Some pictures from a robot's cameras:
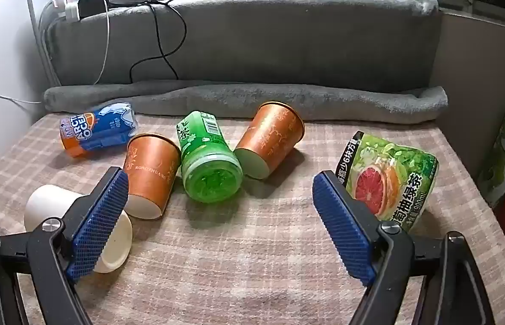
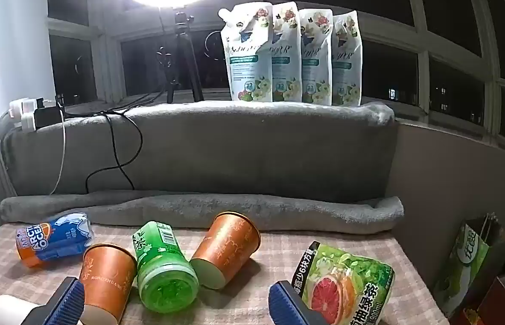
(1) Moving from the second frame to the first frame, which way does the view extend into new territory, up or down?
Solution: down
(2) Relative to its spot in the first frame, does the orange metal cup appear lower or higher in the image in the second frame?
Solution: lower
